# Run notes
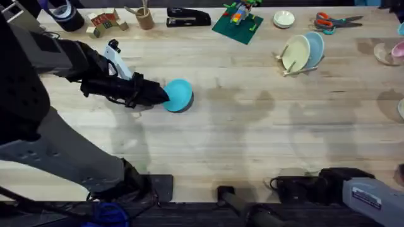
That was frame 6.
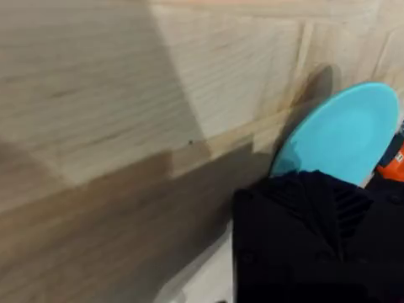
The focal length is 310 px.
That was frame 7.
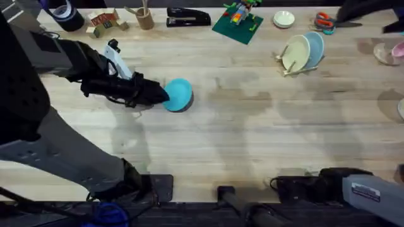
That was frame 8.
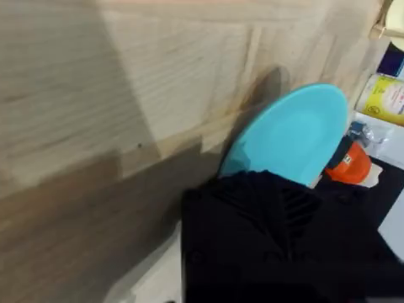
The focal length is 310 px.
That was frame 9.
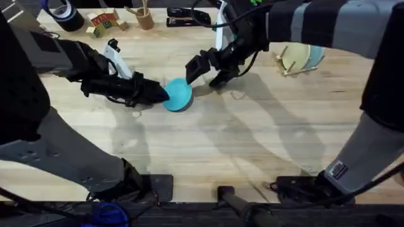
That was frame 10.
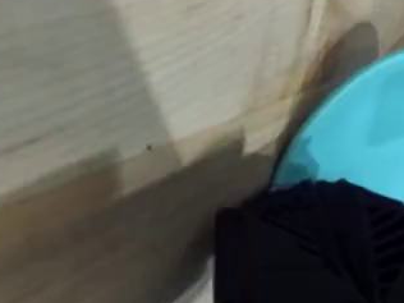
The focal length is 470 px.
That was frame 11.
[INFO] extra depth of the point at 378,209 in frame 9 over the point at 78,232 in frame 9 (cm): 223.2
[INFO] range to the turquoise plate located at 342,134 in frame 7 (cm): 19.3
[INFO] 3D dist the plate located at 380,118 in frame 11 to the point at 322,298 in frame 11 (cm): 10.2
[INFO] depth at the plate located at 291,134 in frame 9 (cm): 20.5
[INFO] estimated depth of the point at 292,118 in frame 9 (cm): 19.7
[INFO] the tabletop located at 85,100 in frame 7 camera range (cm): 7.6
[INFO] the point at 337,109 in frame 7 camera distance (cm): 17.9
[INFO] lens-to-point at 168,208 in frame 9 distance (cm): 15.6
